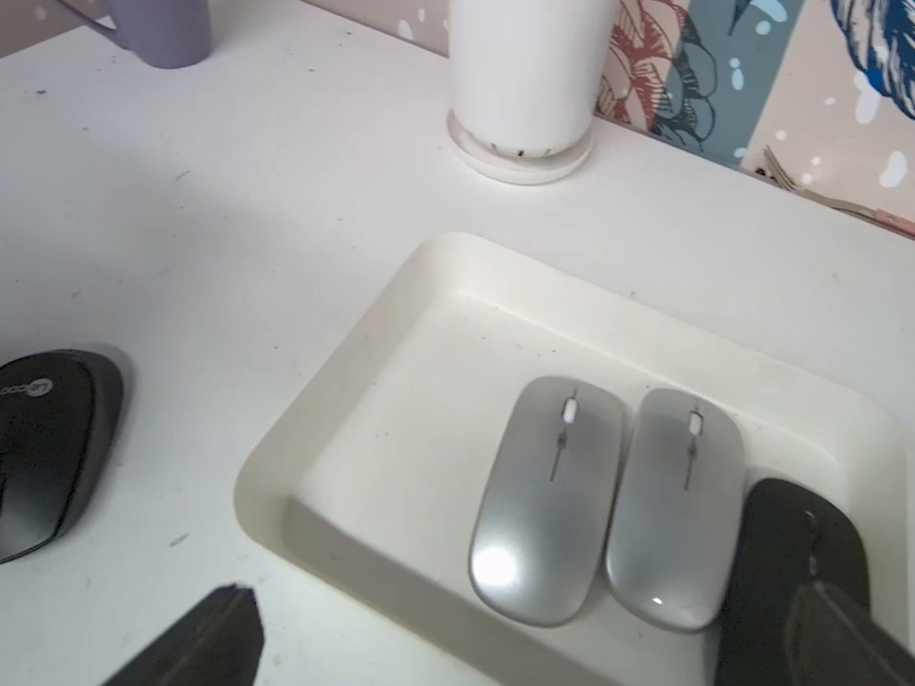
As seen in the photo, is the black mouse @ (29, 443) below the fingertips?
No.
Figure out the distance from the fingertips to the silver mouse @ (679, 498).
Approximately 18.7 cm.
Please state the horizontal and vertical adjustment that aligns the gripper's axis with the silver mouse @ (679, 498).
Right 7.5 cm / down 10.9 cm.
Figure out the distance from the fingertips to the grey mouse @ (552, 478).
Approximately 17.9 cm.
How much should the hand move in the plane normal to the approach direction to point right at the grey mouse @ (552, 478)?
Right 1.6 cm / down 10.6 cm.
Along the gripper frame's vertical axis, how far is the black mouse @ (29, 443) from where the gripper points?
Down 7.5 cm.
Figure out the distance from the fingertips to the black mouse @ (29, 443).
Approximately 26.1 cm.
